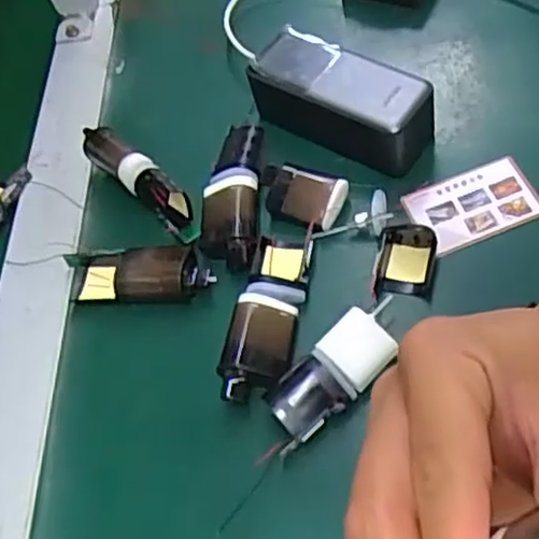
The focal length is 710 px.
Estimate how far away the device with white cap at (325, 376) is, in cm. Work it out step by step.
Edge pixels: (381, 325), (282, 427)
True span ≈ 8.1 cm
Apparent span = √((381 − 282)² + (427 − 325)²) = 142 px
Depth = focal length × true span / apparent span = 710 × 8.1 / 142 = 40.5 cm
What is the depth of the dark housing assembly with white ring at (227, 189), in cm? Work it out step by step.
Edge pixels: (243, 124), (231, 271)
True span ≈ 9.9 cm
Apparent span = √((243 − 231)² + (271 − 124)²) = 147 px
Depth = focal length × true span / apparent span = 710 × 9.9 / 147 = 47.8 cm
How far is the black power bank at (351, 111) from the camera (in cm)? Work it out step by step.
Edge pixels: (249, 63), (432, 141)
True span ≈ 14.0 cm
Apparent span = √((432 − 249)² + (141 − 63)²) = 199 px
Depth = focal length × true span / apparent span = 710 × 14.0 / 199 = 49.9 cm
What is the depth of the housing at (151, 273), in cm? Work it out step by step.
Edge pixels: (76, 291), (216, 279)
True span ≈ 8.9 cm
Apparent span = √((216 − 76)² + (291 − 279)²) = 141 px
Depth = focal length × true span / apparent span = 710 × 8.9 / 141 = 44.8 cm
